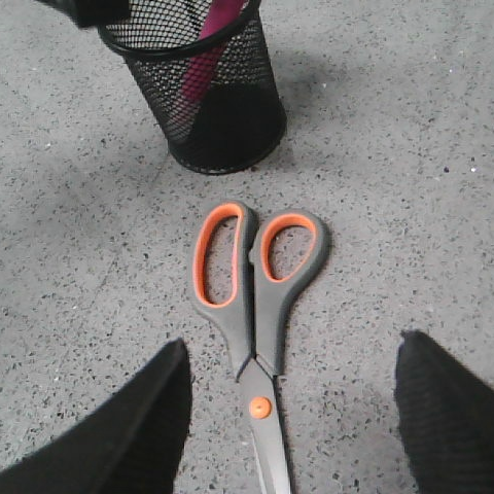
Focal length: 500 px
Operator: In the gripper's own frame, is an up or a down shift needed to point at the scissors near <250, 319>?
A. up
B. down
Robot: B. down
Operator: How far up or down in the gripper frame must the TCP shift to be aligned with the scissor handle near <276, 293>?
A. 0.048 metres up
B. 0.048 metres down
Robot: B. 0.048 metres down
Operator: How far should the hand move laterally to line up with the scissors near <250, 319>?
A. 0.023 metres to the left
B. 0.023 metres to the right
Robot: A. 0.023 metres to the left
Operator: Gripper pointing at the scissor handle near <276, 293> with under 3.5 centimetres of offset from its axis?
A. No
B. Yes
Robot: A. No
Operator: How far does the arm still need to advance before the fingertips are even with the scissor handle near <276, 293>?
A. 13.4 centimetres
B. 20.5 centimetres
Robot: A. 13.4 centimetres
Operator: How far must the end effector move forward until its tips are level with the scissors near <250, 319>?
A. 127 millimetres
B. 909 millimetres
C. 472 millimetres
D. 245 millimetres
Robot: A. 127 millimetres
